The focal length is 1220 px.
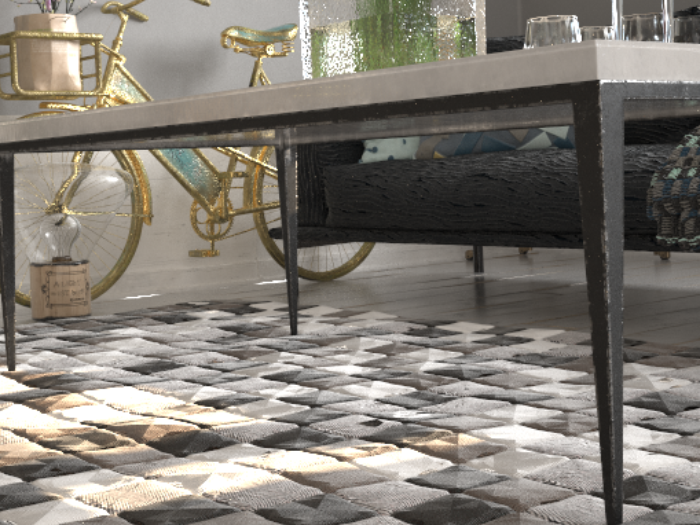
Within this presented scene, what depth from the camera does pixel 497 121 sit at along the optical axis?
205 centimetres

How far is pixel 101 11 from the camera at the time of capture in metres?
3.76

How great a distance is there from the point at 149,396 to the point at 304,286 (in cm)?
204

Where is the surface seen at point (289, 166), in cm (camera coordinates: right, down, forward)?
(-14, -22, 274)

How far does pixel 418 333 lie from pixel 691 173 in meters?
0.67

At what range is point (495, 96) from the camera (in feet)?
4.28

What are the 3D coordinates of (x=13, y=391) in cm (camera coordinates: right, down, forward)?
(-61, 23, 217)

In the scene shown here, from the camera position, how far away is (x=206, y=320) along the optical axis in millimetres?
3079

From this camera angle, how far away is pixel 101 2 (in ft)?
12.6

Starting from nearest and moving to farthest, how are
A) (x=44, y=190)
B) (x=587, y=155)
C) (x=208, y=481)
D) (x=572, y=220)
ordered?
(x=587, y=155) → (x=208, y=481) → (x=572, y=220) → (x=44, y=190)

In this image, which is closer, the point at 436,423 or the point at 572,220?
the point at 436,423

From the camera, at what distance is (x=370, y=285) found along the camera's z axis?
4.01 metres

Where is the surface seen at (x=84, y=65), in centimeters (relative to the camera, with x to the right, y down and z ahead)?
(-85, -63, 382)

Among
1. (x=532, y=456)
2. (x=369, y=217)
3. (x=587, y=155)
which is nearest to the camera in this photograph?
(x=587, y=155)

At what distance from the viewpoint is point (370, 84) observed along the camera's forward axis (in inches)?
57.8

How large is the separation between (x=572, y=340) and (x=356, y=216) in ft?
3.35

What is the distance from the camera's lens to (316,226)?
365 centimetres

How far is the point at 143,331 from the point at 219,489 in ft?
5.02

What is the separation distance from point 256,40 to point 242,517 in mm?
2855

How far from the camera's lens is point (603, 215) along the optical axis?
47.9 inches

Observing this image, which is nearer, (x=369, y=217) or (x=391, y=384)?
(x=391, y=384)

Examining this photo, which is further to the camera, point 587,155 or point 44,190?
point 44,190

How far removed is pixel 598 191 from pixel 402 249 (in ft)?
11.5
